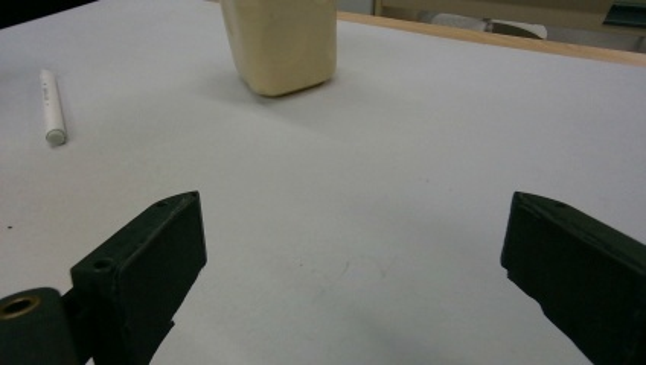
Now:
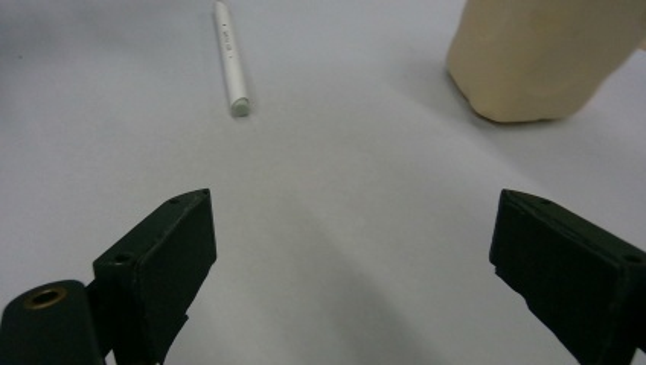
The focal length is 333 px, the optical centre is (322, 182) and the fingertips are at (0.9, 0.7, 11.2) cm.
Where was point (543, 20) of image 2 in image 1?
[245, 10]
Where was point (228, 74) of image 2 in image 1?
[45, 116]
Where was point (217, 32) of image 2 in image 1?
[40, 90]
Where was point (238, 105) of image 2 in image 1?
[51, 136]
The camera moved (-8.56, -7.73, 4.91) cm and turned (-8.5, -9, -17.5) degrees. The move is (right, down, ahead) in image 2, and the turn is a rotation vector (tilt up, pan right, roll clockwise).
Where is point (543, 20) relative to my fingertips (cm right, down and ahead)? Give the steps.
Same point in image 1: (245, 10)
Lens distortion: small
Without the rotation = (245, 10) rotated by (8.5, 9, 17.5) degrees = (360, -64)
Shift in x = 360 - 543 = -183 px
Pixels from centre = 360 - 322 = 38 px
Depth = (focal length * move right - pixels from centre * move ahead) / shift = (333 * (-8.56) - 38 * 4.91) / (-183) = (-2850.48 - 186.58) / (-183) = -3037.06 / (-183) = 16.6 cm
Right of the camera ≈ 11.2 cm
Down from the camera ≈ -8.2 cm
From the fingertips = (right, down, depth) - fingertips = (11.2, -8.2, 16.6) - (0.9, 0.7, 11.2) = (10.3, -8.9, 5.4) cm
Is that point where the fingertips would close? no
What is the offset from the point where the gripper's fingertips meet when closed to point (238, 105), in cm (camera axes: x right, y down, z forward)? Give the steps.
Same point in image 1: (51, 136)
Lens distortion: small
Without the rotation = (51, 136) rotated by (8.5, 9, 17.5) degrees = (149, 24)
Shift in x = 149 - 238 = -89 px
Pixels from centre = 149 - 322 = -173 px
Depth = (focal length * move right - pixels from centre * move ahead) / shift = (333 * (-8.56) - (-173) * 4.91) / (-89) = (-2850.48 - (-849.43)) / (-89) = -2001.05 / (-89) = 22.5 cm
Right of the camera = (x - centre x) * depth / focal length = (238 - 322) * 22.5 / 333 = -5.7 cm
Down from the camera = (y - centre y) * depth / focal length = (105 - 182) * 22.5 / 333 = -5.2 cm
From the fingertips = (right, down, depth) - fingertips = (-5.7, -5.2, 22.5) - (0.9, 0.7, 11.2) = (-6.6, -5.9, 11.3) cm
Is that point where the fingertips would close? no
